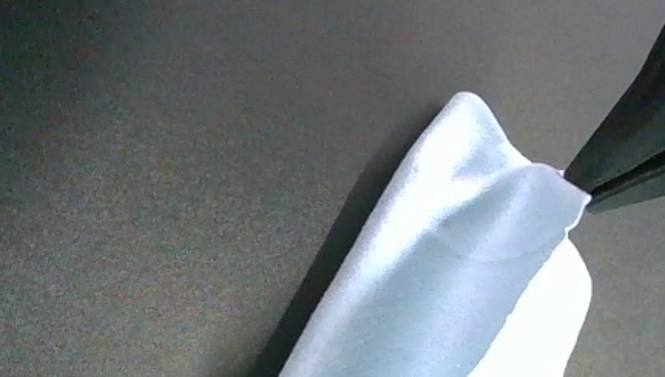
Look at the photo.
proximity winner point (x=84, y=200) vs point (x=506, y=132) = Point (x=84, y=200).
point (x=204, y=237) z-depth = 14cm.
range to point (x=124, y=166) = 14cm.
